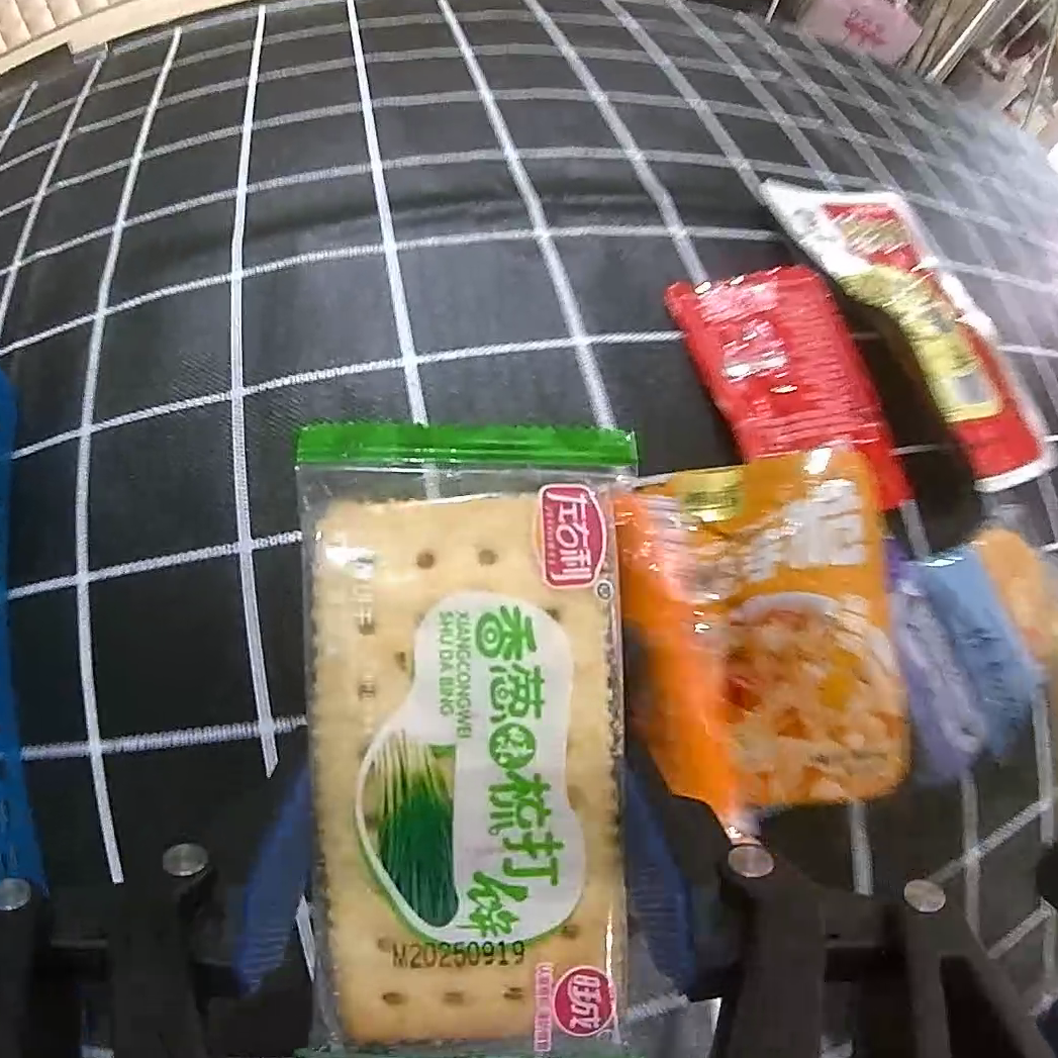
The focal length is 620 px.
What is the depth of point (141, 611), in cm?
13.1
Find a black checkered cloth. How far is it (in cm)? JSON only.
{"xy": [405, 198], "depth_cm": 16.5}
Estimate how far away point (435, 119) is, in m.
0.177
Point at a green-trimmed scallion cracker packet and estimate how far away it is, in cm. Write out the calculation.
Location: (462, 554)
Edges: (311, 748), (621, 748)
Size in pixels = 621 - 311 = 310 px
True size ≈ 5.2 cm
Distance from the camera = focal length * true size / size in pixels = 620 * 5.2 / 310 = 10.4 cm
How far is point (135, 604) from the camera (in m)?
0.131
